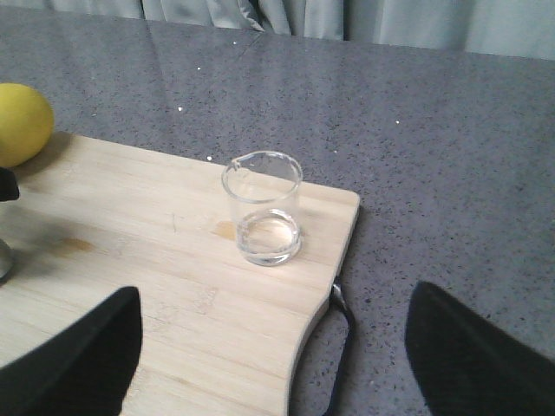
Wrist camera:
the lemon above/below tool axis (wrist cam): Up 1.5 centimeters.
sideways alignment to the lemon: Left 20.0 centimeters.
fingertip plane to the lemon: 24.9 centimeters.
